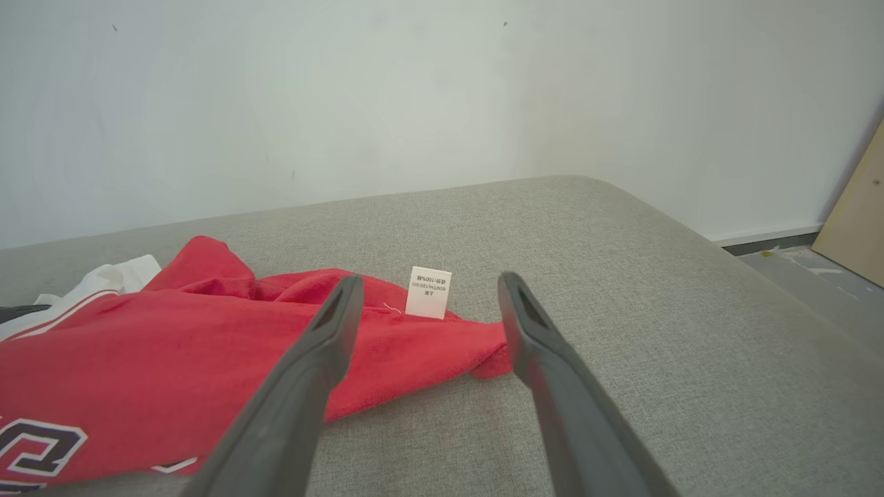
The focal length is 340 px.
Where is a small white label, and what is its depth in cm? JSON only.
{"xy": [431, 280], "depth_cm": 21.4}
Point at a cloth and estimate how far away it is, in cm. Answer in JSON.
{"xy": [130, 384], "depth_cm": 16.2}
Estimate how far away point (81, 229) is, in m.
0.576
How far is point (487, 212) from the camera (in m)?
0.386
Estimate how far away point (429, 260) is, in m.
0.303
